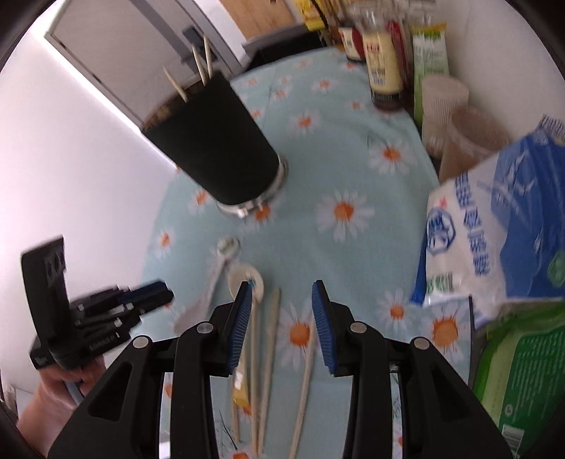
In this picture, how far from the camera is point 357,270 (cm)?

About 19.3 cm.

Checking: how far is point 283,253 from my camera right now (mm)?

About 235 mm.

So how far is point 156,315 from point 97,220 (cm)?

About 128.6 cm.

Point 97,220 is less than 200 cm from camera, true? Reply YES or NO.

YES.

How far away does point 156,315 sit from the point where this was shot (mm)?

About 278 mm.

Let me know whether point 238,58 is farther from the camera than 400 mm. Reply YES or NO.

YES.

